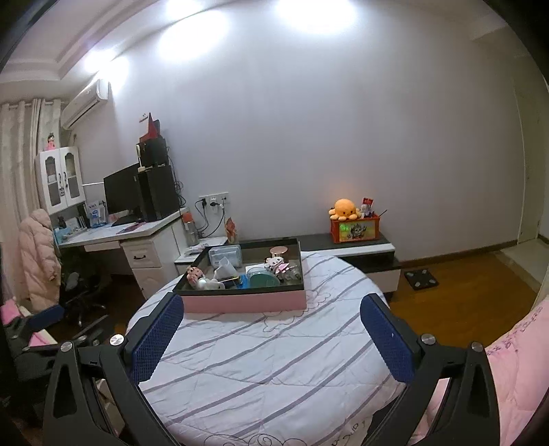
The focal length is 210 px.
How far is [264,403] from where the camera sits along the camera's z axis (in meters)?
0.215

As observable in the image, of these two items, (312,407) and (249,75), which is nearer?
(312,407)

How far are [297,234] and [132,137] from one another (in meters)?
1.713

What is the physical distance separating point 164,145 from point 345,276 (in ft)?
5.100

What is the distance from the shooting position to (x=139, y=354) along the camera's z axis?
0.199 feet

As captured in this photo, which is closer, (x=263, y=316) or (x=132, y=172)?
(x=263, y=316)

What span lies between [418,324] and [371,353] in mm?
1134

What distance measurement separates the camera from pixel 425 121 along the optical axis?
116.4 cm

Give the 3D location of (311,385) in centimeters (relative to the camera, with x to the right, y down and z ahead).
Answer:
(5.5, 20.6, 23.3)

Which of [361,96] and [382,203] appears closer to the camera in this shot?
[361,96]

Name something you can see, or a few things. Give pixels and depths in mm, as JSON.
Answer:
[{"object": "scale", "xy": [420, 278], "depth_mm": 1395}]

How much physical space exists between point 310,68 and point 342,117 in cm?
44.8

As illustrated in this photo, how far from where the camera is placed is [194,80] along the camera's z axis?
49.82 inches

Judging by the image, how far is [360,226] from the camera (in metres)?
1.314

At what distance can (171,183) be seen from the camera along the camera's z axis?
1.461 m

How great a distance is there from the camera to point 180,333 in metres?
0.358

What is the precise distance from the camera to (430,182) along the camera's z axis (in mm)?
1328

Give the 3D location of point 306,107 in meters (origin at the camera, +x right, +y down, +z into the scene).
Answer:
(0.256, -0.905, 1.281)
